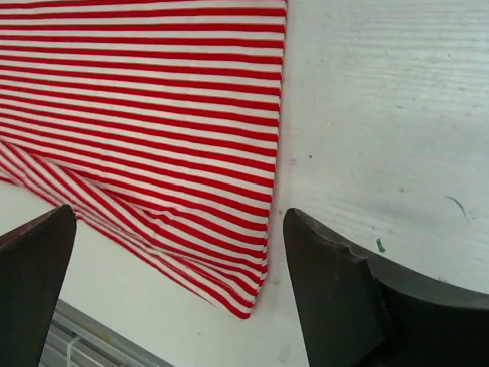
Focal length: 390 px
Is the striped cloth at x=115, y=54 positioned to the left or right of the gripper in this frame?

Left

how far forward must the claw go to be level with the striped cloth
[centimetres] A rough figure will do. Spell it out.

Nineteen centimetres

